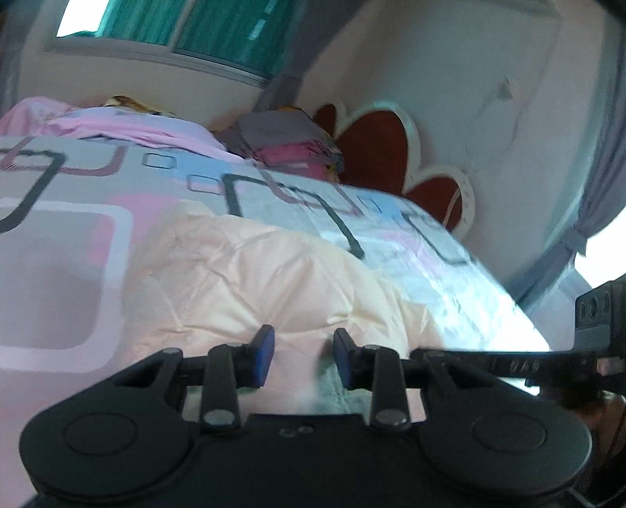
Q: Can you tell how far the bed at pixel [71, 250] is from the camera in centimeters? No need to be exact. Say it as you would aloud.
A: Twenty-four centimetres
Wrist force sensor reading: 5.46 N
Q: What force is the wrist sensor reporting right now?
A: 5.46 N
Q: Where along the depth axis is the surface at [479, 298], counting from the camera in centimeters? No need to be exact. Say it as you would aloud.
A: Sixty-six centimetres
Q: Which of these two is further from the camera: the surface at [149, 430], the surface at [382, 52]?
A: The surface at [382, 52]
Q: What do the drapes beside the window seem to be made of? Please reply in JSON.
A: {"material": "fabric"}
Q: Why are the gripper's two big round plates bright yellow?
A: They're black, not yellow.
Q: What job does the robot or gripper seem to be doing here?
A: Probably handling or folding bedding
